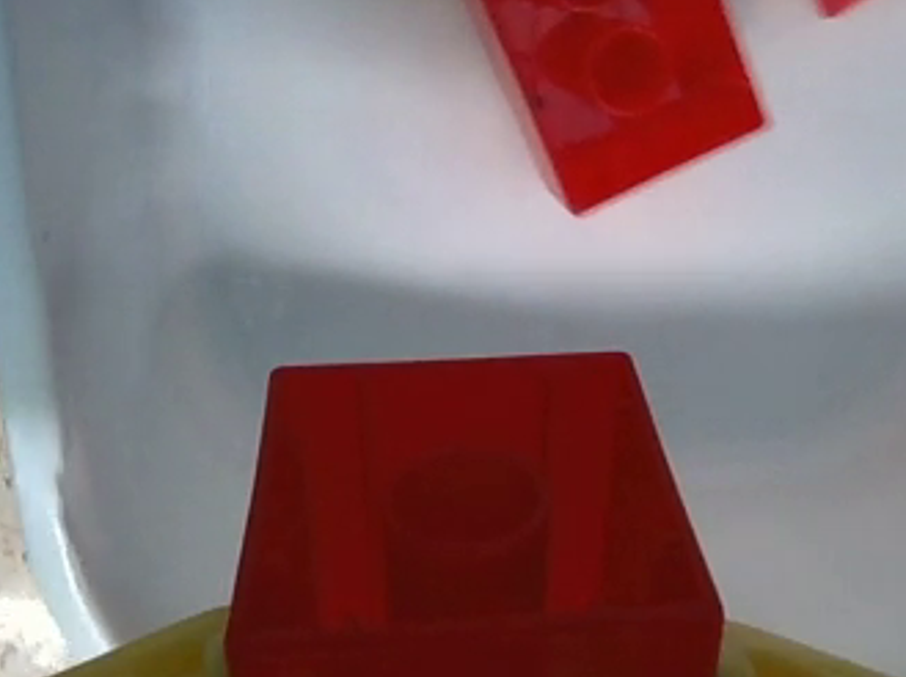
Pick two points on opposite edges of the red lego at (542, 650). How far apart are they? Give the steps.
Physical size ~ 3.2 cm
Edges: (227, 650), (717, 650)
Apparent size = 717 - 227 = 490 px
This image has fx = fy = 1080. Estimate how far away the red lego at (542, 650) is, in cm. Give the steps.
Depth = focal length * physical size / apparent size = 1080 * 3.2 / 490 = 7.1 cm
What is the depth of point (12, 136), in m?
0.10
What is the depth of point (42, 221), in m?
0.11
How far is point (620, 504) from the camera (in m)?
0.09
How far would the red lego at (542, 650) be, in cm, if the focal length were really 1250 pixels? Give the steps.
Depth = focal length * physical size / apparent size = 1250 * 3.2 / 490 = 8.2 cm
